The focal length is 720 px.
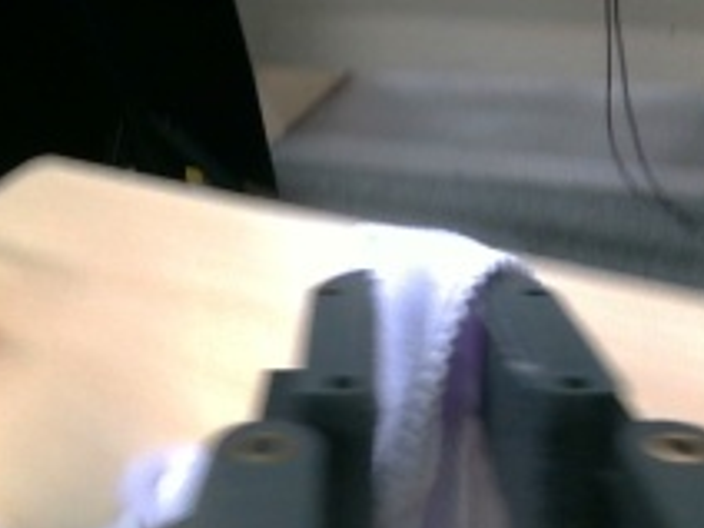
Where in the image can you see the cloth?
[433, 390]

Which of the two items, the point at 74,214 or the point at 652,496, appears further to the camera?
the point at 74,214

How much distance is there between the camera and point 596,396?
75 millimetres

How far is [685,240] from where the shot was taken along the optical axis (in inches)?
52.94

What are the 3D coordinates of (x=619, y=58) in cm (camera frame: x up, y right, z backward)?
(38.6, 50.2, -135.5)

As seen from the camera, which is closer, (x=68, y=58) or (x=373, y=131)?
(x=68, y=58)

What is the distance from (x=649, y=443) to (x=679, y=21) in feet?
4.546

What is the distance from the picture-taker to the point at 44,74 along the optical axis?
1.268 m

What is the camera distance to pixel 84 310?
50.8cm

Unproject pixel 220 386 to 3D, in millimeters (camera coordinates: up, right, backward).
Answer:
(-72, -76, -420)

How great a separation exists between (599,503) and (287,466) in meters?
0.034

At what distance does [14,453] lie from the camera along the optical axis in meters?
0.415

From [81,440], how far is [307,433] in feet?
1.251

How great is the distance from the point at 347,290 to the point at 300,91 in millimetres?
1930

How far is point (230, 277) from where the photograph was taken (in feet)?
1.650

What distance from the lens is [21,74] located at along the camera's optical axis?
4.056 ft

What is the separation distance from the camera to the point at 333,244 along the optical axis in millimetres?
507

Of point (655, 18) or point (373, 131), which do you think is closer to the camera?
point (655, 18)
